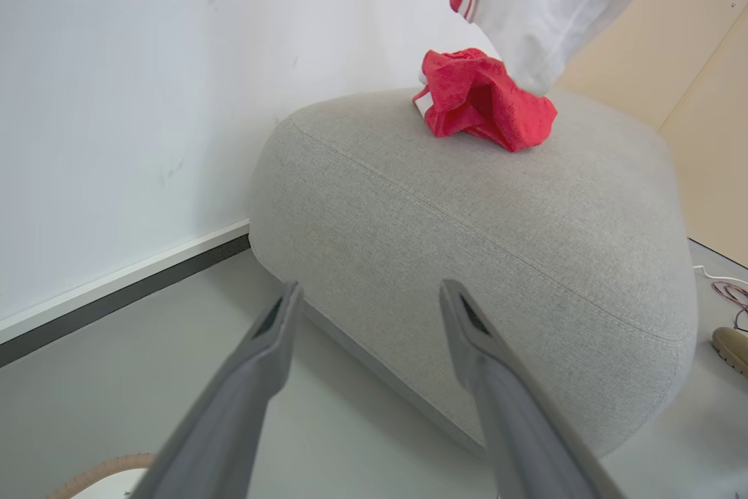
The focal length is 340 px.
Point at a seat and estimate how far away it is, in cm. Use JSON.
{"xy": [472, 208], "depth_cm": 34.3}
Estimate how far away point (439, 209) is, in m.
0.347
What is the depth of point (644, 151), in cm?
58.7
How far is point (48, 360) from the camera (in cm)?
44.3
